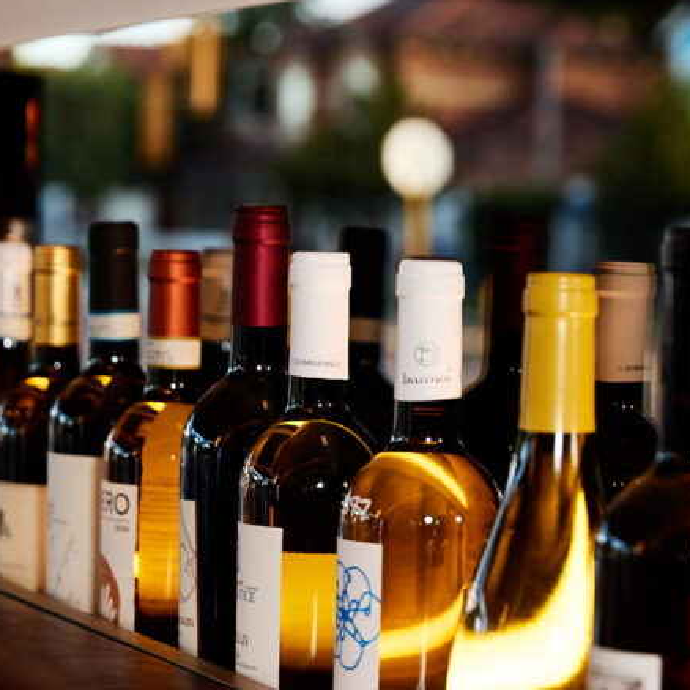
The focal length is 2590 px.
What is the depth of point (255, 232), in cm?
127.1
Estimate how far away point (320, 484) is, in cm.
124.8
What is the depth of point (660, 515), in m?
1.035
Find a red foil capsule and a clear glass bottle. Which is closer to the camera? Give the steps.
Red foil capsule: pixel (260, 265), depth ~ 129.2 cm
Clear glass bottle: pixel (539, 563), depth ~ 113.3 cm
Comparison: 113.3 < 129.2
Answer: clear glass bottle
